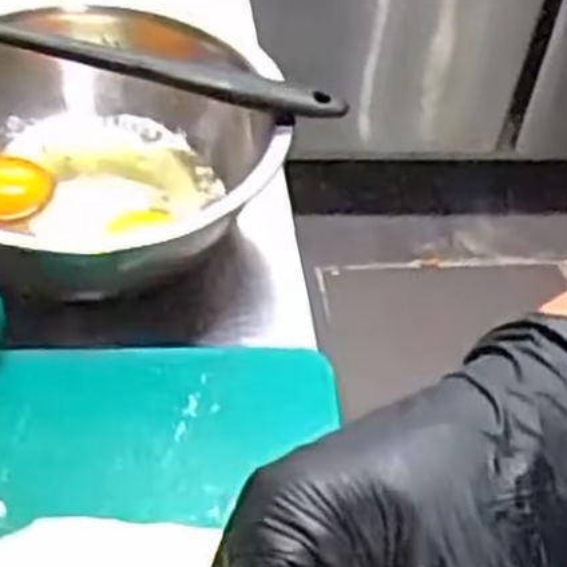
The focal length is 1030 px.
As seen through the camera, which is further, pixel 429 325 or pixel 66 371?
pixel 429 325

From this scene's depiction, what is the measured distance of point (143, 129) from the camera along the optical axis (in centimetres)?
52.4

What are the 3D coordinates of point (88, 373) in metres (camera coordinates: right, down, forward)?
(-0.075, 0.035, 0.395)

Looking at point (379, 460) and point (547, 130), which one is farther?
point (547, 130)

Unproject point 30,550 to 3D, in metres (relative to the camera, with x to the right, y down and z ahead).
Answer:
(-0.079, 0.083, 0.318)

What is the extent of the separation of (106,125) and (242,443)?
0.215 metres

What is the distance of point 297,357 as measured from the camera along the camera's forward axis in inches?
15.88

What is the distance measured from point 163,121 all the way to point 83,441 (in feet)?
0.668

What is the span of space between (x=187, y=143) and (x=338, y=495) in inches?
12.56

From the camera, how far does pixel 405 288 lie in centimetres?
174.1

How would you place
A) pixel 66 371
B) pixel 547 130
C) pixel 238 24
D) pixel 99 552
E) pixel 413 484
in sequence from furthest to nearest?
pixel 547 130 → pixel 238 24 → pixel 66 371 → pixel 99 552 → pixel 413 484

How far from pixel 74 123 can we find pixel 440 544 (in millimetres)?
351

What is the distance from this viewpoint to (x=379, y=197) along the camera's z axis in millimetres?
1771

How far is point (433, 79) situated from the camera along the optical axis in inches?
70.81

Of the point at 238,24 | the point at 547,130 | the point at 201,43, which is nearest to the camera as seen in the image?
the point at 201,43

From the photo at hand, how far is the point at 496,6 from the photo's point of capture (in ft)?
5.639

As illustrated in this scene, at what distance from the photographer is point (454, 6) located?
5.504ft

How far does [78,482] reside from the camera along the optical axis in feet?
1.185

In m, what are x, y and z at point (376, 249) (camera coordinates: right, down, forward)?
(0.165, -0.060, 1.825)

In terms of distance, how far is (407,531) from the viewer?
0.735 feet

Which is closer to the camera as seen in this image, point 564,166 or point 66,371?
point 66,371

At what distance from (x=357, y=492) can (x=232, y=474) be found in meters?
0.144

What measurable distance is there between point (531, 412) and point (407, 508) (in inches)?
1.55
